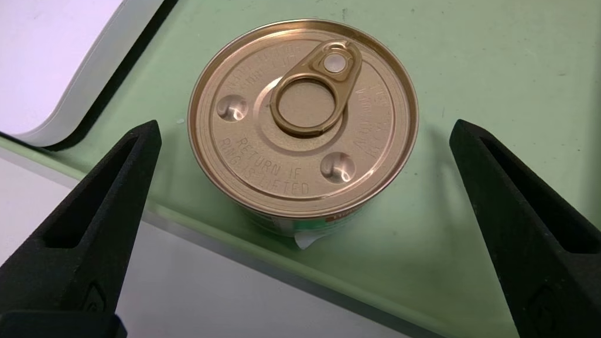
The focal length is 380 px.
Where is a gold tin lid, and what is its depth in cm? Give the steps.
Pixel: (303, 118)
Edge pixels: (188, 123), (418, 114)
Apparent span = sqrt((418 - 188)**2 + (123 - 114)**2) = 230 px
Physical span ~ 6.4 cm
Distance from the camera = focal length * physical span / apparent span = 380 * 6.4 / 230 = 10.6 cm
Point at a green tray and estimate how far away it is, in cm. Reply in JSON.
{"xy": [501, 13], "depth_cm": 16.3}
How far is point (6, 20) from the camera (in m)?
0.148
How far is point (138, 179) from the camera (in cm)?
10.1
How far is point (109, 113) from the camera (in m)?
0.162
